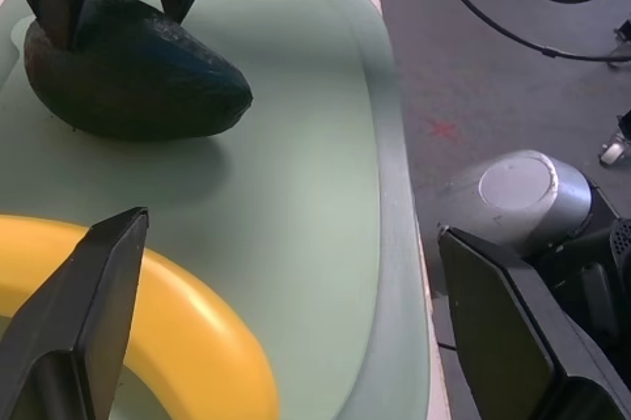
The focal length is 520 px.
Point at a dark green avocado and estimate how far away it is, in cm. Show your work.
Pixel: (136, 79)
Edges: (90, 132), (173, 21)
Size in the image = sqrt((173 - 90)**2 + (132 - 21)**2) = 139 px
True size ~ 5.9 cm
Depth = focal length * true size / size in the image = 520 * 5.9 / 139 = 22.1 cm
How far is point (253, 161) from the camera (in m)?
0.25
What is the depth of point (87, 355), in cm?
8.0
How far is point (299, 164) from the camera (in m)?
0.25
